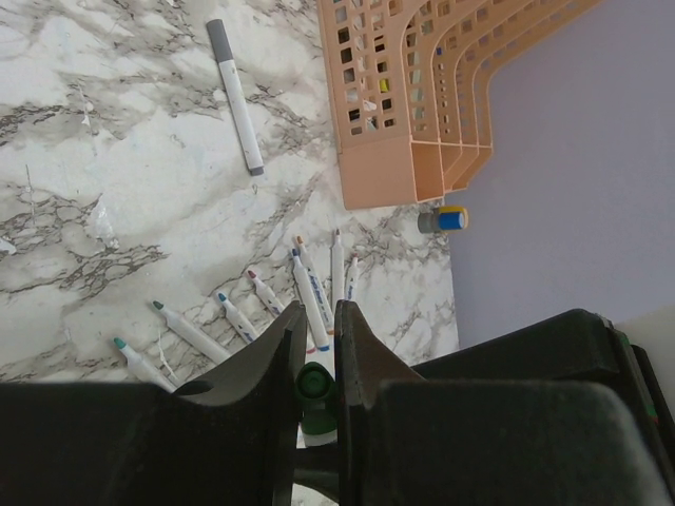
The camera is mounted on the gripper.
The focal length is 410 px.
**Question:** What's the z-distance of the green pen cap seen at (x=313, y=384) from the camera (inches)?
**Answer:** ~4.6in.

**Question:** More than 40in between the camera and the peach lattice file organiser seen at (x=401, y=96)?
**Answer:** No.

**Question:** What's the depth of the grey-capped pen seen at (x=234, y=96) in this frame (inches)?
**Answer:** ~13.1in.

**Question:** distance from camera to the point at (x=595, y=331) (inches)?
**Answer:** ~5.1in.

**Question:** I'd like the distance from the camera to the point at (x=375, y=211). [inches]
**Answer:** ~21.0in.

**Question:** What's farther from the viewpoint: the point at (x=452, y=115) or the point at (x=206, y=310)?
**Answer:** The point at (x=452, y=115).

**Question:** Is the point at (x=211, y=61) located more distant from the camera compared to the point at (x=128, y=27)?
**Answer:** Yes.

